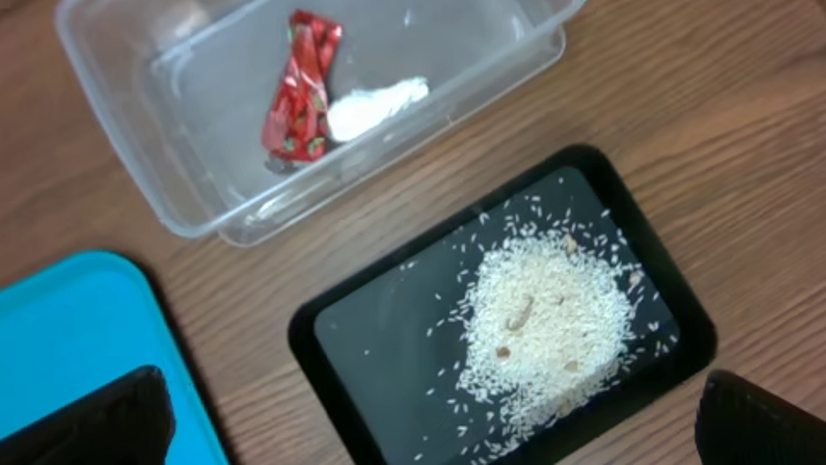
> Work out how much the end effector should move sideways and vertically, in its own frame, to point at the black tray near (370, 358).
To center the black tray near (370, 358) on the tool axis, the gripper moves 4.9 cm to the left and 22.3 cm down.
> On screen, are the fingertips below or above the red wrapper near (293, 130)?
In the image, the fingertips are below the red wrapper near (293, 130).
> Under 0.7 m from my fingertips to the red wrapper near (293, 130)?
Yes.
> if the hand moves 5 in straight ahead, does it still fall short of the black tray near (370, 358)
Yes.
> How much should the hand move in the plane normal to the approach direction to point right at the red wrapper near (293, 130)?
It's 10.5 cm to the left and 5.5 cm down.
